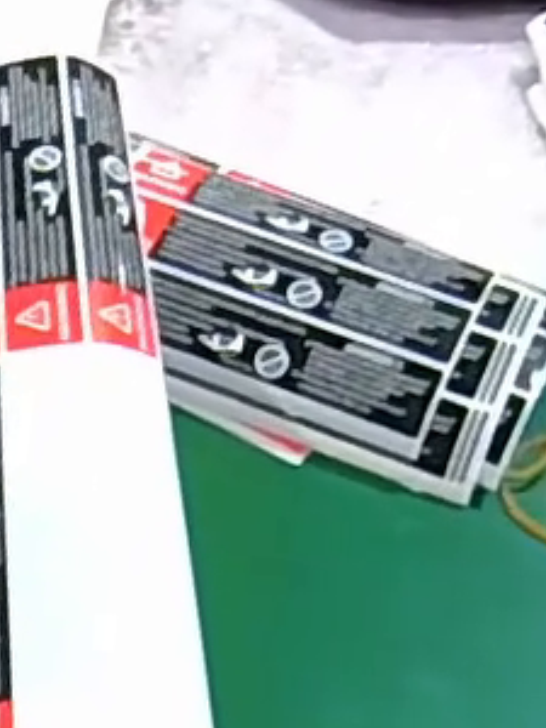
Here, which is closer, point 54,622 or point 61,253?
point 54,622

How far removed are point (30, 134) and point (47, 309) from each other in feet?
0.23

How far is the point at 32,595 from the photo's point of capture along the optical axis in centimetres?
33.3

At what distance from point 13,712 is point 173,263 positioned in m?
0.15

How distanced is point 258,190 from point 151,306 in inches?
2.48

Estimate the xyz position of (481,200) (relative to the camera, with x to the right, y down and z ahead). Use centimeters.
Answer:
(7.1, -5.6, 47.8)

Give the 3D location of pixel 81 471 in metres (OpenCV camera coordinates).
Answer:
(-0.051, 0.029, 0.358)

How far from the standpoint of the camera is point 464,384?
15.55 inches

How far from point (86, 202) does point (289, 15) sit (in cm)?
17.2

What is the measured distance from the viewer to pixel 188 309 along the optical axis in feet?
1.35

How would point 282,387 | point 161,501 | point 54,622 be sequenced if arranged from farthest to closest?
point 282,387, point 161,501, point 54,622

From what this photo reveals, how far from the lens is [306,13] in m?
0.55

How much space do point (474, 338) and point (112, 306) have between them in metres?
0.10

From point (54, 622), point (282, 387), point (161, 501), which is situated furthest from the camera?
point (282, 387)

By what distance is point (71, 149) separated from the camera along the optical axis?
0.42 m

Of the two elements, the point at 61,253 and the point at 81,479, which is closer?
the point at 81,479

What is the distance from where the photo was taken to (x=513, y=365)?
400 millimetres

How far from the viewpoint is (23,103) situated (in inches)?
16.86

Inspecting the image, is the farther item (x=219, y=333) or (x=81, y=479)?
(x=219, y=333)

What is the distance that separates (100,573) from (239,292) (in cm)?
10.8

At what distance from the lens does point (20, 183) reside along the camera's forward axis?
41.0 centimetres

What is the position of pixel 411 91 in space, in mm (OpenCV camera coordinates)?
(51, -102, 516)

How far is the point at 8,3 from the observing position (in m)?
0.53
